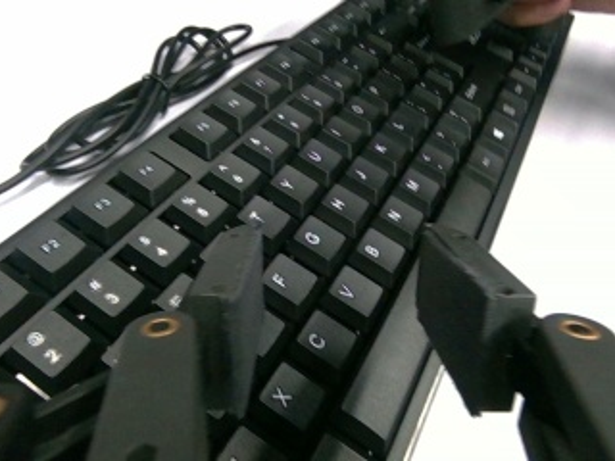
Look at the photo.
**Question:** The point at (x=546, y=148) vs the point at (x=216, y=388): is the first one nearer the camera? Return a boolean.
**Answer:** False

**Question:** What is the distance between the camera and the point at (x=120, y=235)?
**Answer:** Maybe 12.8 centimeters.

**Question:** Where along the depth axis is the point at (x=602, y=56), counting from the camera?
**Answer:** Approximately 30.2 centimeters.

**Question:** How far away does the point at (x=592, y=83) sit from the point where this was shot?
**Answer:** About 27.6 centimeters from the camera.

